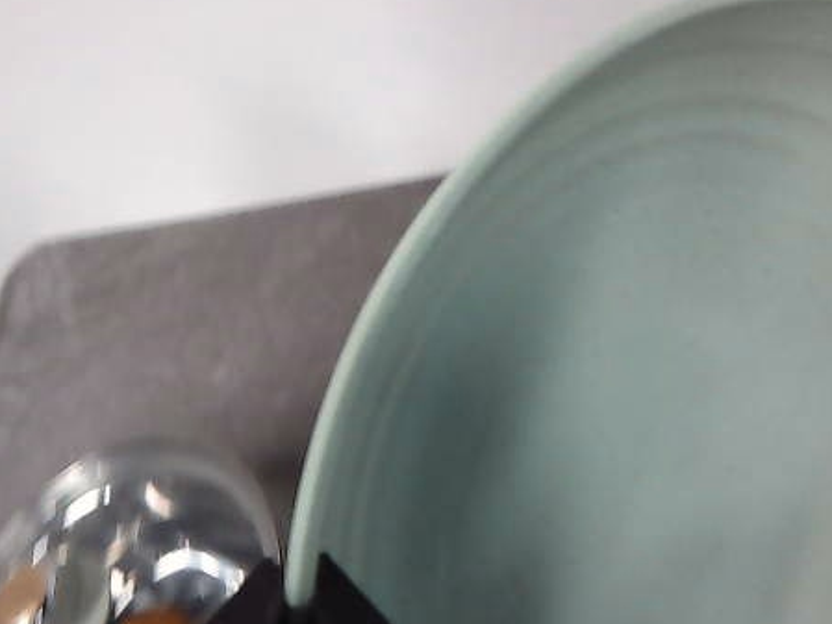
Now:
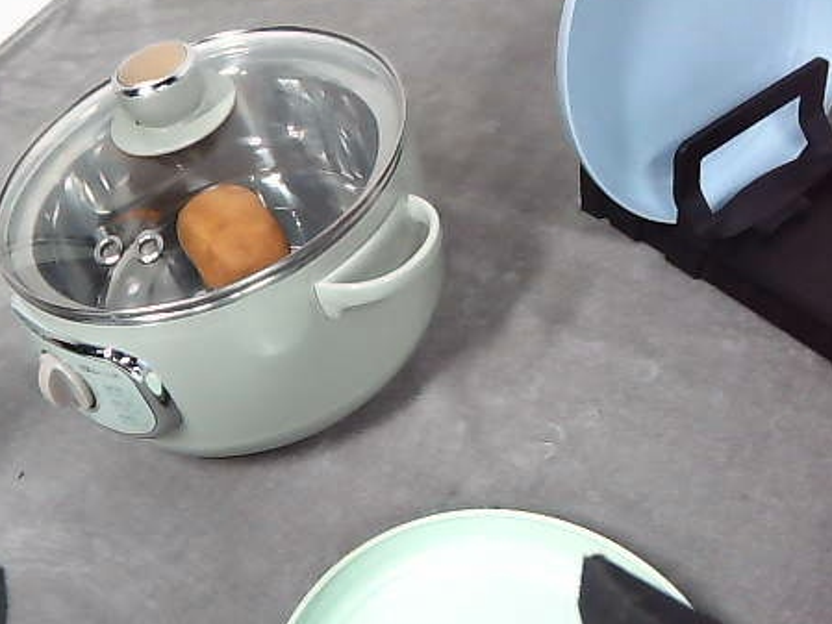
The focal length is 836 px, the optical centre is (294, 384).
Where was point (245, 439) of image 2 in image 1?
out of view
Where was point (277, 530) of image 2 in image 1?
out of view
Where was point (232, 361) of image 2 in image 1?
out of view
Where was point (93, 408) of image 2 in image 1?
out of view
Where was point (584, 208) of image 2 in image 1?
hidden
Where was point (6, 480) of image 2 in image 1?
out of view
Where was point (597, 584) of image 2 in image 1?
on the gripper
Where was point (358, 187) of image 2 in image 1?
hidden
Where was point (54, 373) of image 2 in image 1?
out of view
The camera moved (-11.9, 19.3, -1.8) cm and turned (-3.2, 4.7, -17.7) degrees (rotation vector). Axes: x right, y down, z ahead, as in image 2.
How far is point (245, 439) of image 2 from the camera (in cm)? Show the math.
Same point in image 1: out of view, so can't triangulate
Depth by eye ≈ 45.8 cm
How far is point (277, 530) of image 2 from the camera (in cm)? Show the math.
Same point in image 1: out of view, so can't triangulate
Depth by eye ≈ 46.3 cm
